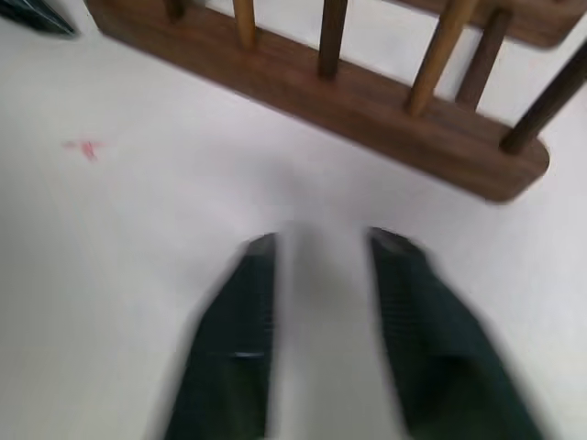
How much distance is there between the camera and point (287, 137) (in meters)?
0.15

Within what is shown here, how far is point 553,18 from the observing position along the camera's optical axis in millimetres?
174

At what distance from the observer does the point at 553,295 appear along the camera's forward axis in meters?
0.12

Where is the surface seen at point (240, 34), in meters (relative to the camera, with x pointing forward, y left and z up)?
(0.148, 0.020, 0.076)

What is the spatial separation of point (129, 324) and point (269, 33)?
0.427 ft

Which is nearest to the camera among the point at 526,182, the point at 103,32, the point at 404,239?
the point at 404,239

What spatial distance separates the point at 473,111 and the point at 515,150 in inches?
0.88

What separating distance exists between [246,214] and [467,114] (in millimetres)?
93

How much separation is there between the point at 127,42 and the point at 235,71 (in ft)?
0.21

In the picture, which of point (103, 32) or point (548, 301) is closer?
point (548, 301)

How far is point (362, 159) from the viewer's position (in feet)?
0.49

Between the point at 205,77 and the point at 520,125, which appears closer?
the point at 520,125

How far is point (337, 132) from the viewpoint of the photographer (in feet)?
0.51

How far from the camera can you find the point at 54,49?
0.18m

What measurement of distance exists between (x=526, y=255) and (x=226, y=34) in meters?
0.15

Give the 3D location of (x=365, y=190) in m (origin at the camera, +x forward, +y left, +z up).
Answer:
(0.143, -0.030, 0.012)

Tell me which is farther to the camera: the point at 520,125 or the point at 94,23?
the point at 94,23

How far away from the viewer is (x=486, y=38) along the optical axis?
0.17 m

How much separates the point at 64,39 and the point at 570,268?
247 mm

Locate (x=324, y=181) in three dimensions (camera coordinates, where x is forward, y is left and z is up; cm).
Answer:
(14.4, -1.4, 1.5)

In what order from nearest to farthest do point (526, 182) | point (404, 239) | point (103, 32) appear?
point (404, 239) < point (526, 182) < point (103, 32)

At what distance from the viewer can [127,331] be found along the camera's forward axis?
4.64 inches

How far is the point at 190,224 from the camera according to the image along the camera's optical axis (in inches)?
5.31
